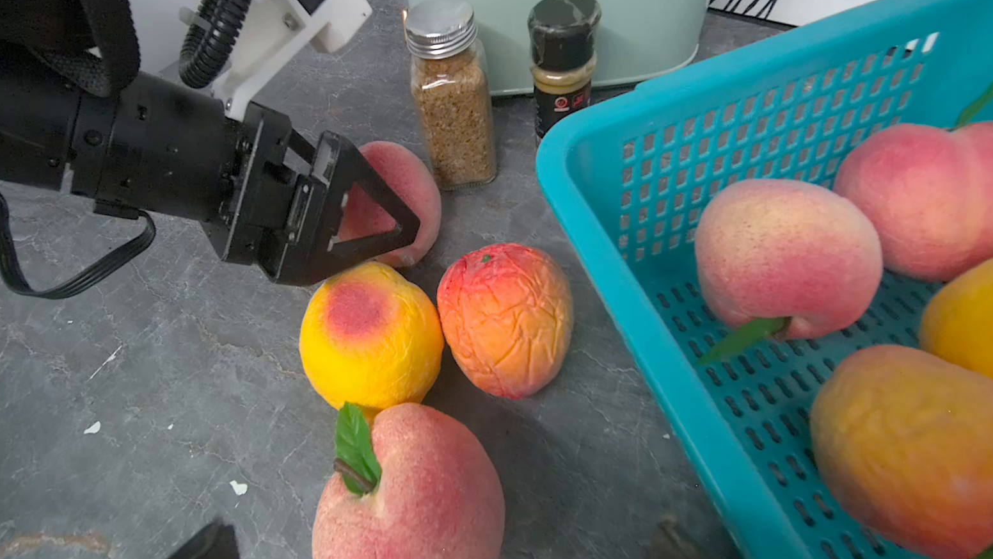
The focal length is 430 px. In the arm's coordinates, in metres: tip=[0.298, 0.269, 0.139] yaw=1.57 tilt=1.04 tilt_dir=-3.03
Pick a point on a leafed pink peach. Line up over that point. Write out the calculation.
Leafed pink peach: pixel (407, 522)
Where the gripper would land: (484, 516)
Gap right in the image ≈ -0.026 m
Gap up in the image ≈ -0.002 m
Image right, in the arm's axes = (cos(yaw), sin(yaw)) = (cos(1.57), sin(1.57)) = (0.001, 1.000)
Image up, in the arm's axes = (-sin(yaw), cos(yaw)) = (-1.000, 0.001)
Move = gap right × image right + gap up × image up = -0.026 × (0.001, 1.000) + (-0.002) × (-1.000, 0.001) = (0.002, -0.026) m
Goal = tip + move = (0.298, 0.269) + (0.002, -0.026) = (0.300, 0.243) m
Distance to move = √(0.002² + (-0.026)²) = 0.026 m
Lined up to begin with (within 0.02 m)? 0.026 ≥ 0.02, so no
